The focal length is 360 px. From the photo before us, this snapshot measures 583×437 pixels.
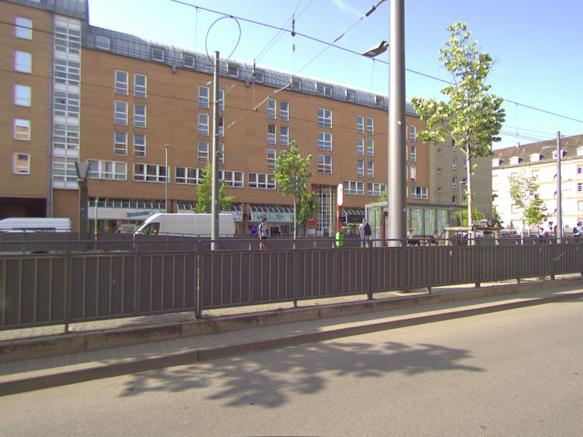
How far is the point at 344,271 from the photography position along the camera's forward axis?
18.6 ft

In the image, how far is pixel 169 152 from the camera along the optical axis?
3534 cm

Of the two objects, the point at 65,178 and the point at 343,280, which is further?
the point at 65,178

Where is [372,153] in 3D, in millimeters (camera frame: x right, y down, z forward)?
(10756, -8222, 47632)

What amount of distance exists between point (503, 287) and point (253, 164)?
3396 cm

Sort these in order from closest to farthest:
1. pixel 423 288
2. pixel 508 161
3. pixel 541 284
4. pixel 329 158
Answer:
pixel 423 288 → pixel 541 284 → pixel 329 158 → pixel 508 161

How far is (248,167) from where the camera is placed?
3934cm

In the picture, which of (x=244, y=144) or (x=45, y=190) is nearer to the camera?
(x=45, y=190)

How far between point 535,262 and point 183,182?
32399 mm

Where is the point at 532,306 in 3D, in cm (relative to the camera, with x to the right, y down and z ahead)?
(449, 157, 674)

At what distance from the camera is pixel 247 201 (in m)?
39.3

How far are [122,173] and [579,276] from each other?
34245 millimetres

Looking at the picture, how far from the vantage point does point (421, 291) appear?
649 centimetres

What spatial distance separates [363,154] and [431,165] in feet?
39.4

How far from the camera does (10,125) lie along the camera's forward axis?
29467 millimetres

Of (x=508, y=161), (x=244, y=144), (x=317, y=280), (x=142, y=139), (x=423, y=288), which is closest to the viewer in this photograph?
(x=317, y=280)

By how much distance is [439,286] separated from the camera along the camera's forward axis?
7110 mm

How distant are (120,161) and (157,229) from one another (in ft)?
64.2

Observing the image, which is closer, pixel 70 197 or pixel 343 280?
pixel 343 280

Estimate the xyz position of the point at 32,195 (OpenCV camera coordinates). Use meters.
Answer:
(-21.87, -1.90, 29.98)

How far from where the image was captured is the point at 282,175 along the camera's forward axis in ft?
58.9

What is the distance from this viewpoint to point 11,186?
2936 centimetres

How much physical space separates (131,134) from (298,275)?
33.5m
